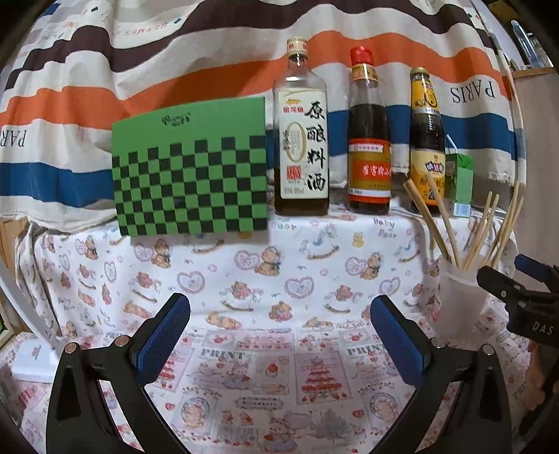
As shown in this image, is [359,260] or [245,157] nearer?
[245,157]

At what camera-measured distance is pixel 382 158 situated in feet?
0.806

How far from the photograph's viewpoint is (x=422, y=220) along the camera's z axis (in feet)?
0.817

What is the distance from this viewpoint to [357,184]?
270 mm

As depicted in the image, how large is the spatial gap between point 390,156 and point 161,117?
281 millimetres

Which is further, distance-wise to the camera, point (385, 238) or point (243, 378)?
point (385, 238)

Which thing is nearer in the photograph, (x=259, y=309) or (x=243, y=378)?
(x=243, y=378)

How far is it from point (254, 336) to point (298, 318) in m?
0.063

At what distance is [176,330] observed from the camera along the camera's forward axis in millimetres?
87

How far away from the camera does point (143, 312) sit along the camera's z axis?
25.2 centimetres

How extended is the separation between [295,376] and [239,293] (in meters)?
0.121

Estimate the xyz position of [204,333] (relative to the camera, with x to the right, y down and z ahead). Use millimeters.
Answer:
(-100, 135, 255)

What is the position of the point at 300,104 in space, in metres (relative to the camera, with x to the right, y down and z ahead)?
(0.026, -0.155, 0.224)

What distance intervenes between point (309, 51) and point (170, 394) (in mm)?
474

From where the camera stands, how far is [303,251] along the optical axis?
0.805 feet

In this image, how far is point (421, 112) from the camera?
0.756ft

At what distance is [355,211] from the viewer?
0.930ft
